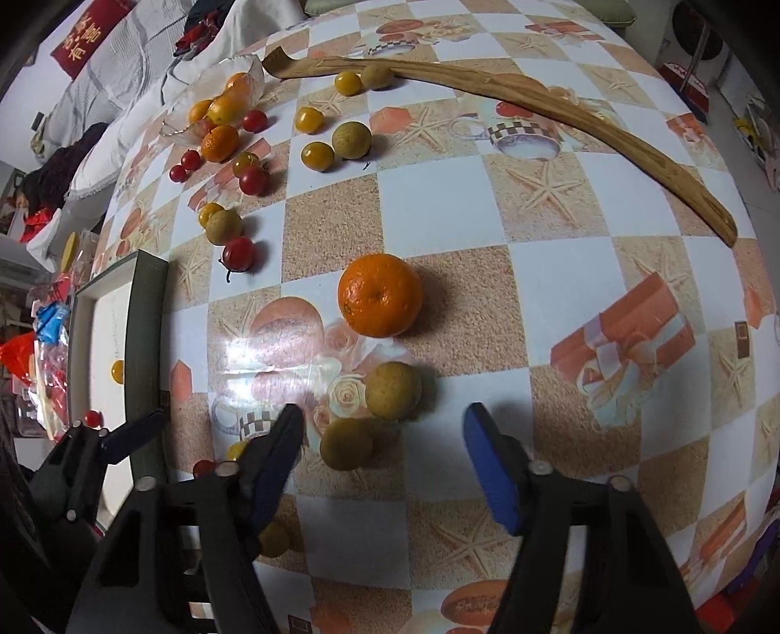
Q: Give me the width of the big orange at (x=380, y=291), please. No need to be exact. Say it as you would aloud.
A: thirty-seven millimetres
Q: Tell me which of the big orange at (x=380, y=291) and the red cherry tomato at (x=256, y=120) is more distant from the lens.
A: the red cherry tomato
